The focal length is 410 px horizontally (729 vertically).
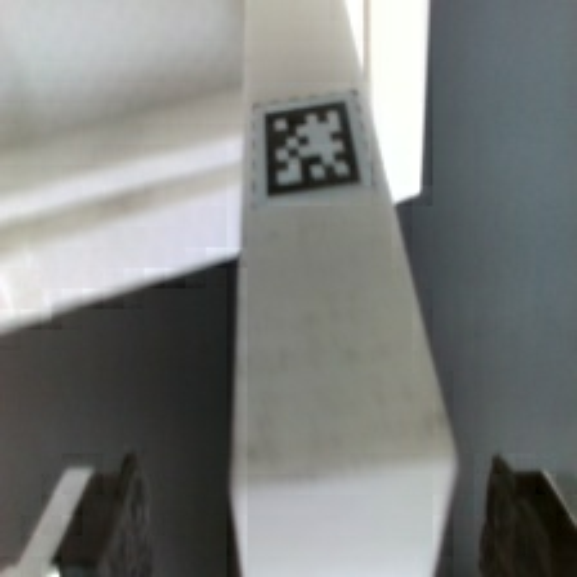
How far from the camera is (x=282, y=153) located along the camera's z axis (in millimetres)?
93

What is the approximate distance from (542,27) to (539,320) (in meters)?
0.108

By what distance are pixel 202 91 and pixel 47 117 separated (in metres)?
0.070

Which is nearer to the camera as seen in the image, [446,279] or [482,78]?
[482,78]

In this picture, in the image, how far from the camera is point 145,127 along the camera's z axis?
182 mm

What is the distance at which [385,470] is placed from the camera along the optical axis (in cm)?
5.6

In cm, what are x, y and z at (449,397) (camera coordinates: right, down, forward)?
(10.3, 4.2, 26.8)

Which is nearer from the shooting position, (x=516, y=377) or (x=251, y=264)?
(x=251, y=264)

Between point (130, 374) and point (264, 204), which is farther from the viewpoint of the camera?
point (130, 374)

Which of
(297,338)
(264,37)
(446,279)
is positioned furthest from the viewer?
(446,279)

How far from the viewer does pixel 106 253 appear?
18.0 centimetres

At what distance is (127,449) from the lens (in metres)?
0.272

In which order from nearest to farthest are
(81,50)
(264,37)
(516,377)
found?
(264,37), (81,50), (516,377)

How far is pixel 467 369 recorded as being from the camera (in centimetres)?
26.0

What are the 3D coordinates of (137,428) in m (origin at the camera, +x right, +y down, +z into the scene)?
(-0.101, 0.053, 0.265)

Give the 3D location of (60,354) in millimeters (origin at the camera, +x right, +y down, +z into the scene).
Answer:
(-136, 23, 239)

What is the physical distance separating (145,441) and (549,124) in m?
0.256

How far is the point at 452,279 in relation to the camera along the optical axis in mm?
232

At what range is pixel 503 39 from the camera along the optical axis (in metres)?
0.183

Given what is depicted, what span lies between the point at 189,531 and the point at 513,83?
26.7 centimetres

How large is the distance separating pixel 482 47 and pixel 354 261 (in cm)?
14.4

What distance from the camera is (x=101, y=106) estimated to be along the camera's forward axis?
18.4cm

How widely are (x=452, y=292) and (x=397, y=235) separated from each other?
17.4 cm
